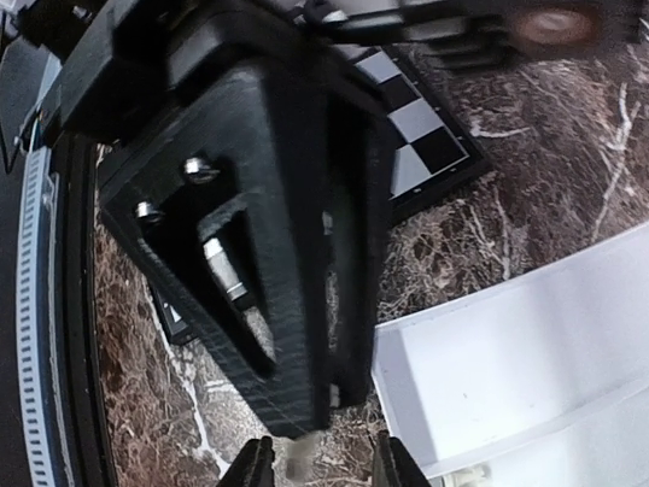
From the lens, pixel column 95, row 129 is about 0.087 m away.
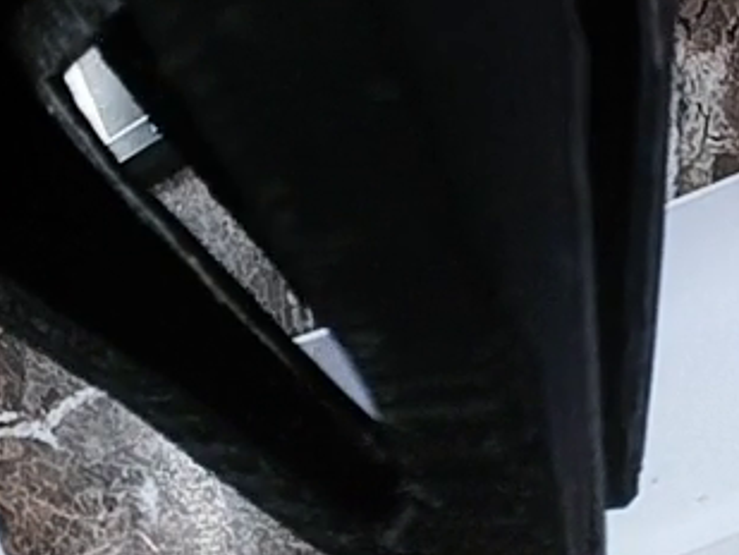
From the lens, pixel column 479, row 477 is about 0.047 m away.
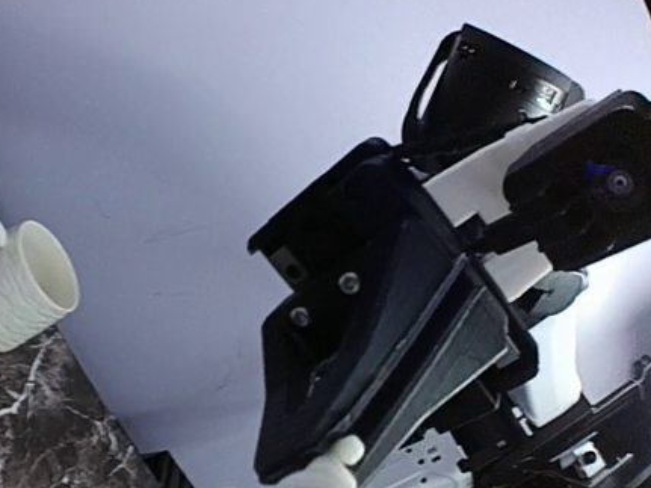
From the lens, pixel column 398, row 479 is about 0.457 m away.
